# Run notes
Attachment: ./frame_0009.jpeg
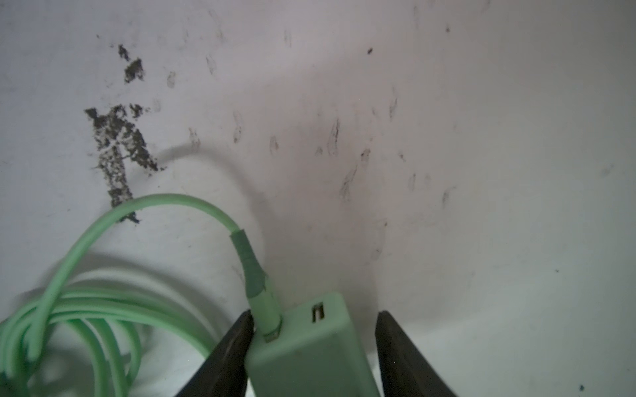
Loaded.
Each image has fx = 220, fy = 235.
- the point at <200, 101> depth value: 9.4 centimeters
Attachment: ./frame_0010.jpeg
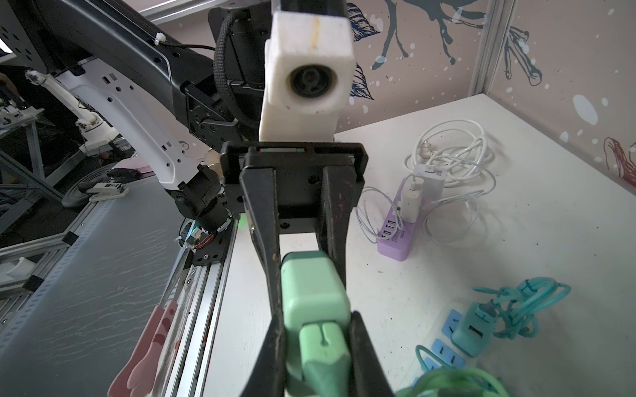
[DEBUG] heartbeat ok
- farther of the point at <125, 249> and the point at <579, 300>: the point at <125, 249>
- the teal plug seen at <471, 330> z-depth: 23.2 centimeters
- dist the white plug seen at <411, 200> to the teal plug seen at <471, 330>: 16.9 centimeters
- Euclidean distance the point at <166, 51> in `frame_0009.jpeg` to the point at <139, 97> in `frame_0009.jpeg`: 2.1 centimeters
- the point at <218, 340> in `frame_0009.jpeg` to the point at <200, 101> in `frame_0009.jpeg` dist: 9.8 centimeters
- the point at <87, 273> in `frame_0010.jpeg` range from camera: 53.2 centimeters
